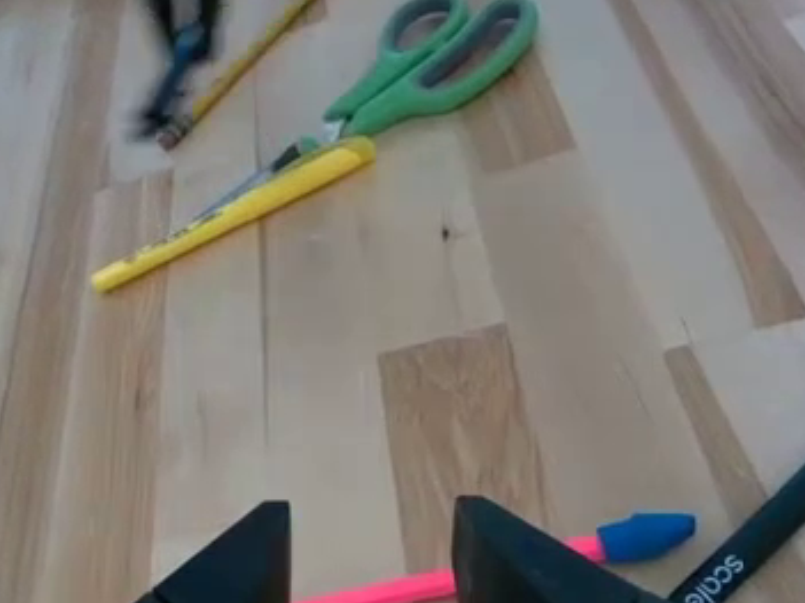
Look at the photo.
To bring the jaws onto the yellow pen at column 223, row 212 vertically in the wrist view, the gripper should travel 1.0 inches up.
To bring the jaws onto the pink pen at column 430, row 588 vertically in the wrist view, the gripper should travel 2.6 inches down.
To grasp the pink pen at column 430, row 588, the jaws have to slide right.
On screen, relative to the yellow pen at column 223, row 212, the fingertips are lower.
